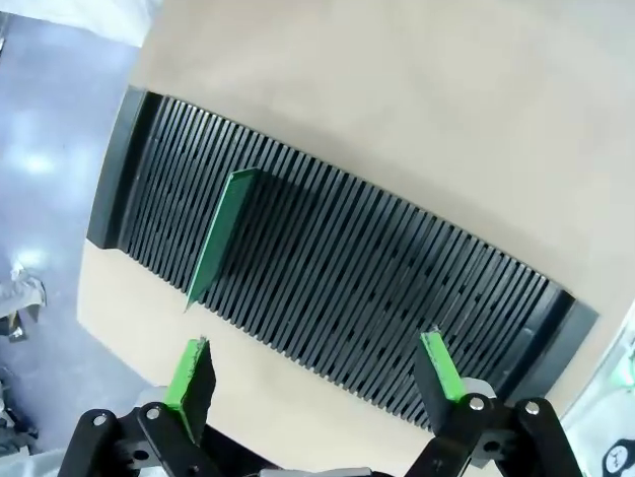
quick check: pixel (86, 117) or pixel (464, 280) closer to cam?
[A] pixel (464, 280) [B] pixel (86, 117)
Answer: [A] pixel (464, 280)
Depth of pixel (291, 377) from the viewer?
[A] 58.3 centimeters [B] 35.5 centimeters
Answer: [B] 35.5 centimeters
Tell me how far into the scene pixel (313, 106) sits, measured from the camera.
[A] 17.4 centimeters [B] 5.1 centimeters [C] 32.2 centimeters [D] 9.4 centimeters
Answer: [C] 32.2 centimeters
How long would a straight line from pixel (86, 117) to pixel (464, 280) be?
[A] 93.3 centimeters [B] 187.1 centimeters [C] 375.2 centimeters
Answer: [B] 187.1 centimeters
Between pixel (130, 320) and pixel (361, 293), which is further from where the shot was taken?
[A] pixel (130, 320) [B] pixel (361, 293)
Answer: [A] pixel (130, 320)
